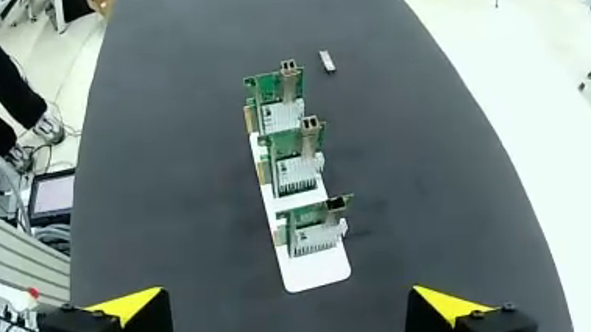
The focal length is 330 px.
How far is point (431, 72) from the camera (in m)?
0.537
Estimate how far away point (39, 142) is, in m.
1.364
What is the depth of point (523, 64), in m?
1.700
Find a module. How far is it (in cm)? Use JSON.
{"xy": [275, 95], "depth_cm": 35.6}
